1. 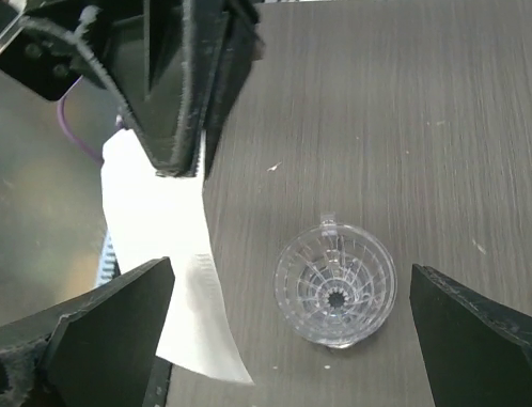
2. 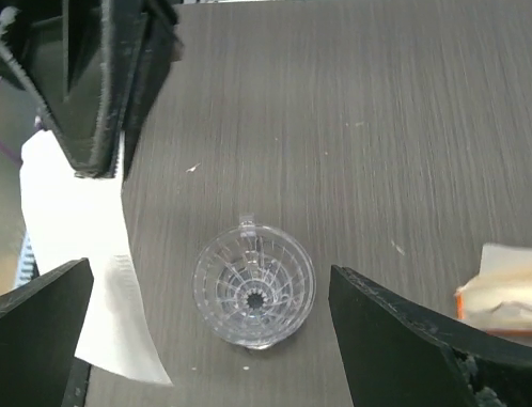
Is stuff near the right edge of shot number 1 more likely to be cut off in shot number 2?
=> no
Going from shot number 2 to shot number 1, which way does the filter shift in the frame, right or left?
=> right
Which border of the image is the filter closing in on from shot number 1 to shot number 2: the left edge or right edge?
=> left edge
